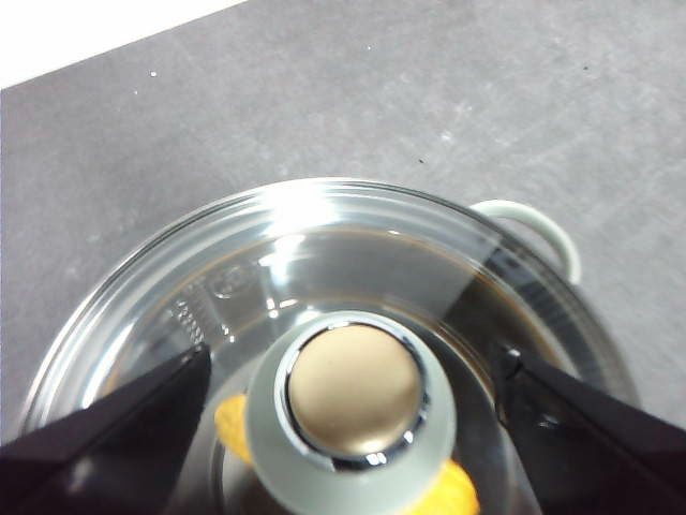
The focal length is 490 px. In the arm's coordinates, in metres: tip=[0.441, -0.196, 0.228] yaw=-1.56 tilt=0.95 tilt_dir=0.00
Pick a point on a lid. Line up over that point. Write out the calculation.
Lid: pixel (322, 278)
Spot straight below the gripper: (349, 377)
Offset right in the picture ≈ -0.014 m
Offset up in the picture ≈ 0.089 m
Picture right, in the arm's axes = (cos(yaw), sin(yaw)) = (cos(-1.56), sin(-1.56)) = (0.011, -1.000)
Picture up, in the arm's axes = (-sin(yaw), cos(yaw)) = (1.000, 0.011)
Move = offset right * picture right + offset up * picture up = -0.014 * (0.011, -1.000) + 0.089 * (1.000, 0.011) = (0.089, 0.015) m
Target = tip + move = (0.441, -0.196) + (0.089, 0.015) = (0.530, -0.181) m
Distance to move = sqrt(0.089^2 + 0.015^2) = 0.090 m
Lined up already (within 0.02 m)? 0.090 >= 0.02, so no
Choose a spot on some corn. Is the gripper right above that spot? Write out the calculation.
Corn: pixel (456, 496)
Spot straight below the gripper: (349, 377)
Offset right in the picture ≈ 0.051 m
Offset up in the picture ≈ -0.017 m
Picture right, in the arm's axes = (cos(yaw), sin(yaw)) = (cos(-1.56), sin(-1.56)) = (0.011, -1.000)
Picture up, in the arm's axes = (-sin(yaw), cos(yaw)) = (1.000, 0.011)
Move = offset right * picture right + offset up * picture up = 0.051 * (0.011, -1.000) + (-0.017) * (1.000, 0.011) = (-0.016, -0.051) m
Target = tip + move = (0.441, -0.196) + (-0.016, -0.051) = (0.425, -0.247) m
Distance to move = sqrt((-0.016)^2 + (-0.051)^2) = 0.053 m
Lined up (within 0.02 m)? 0.053 >= 0.02, so no
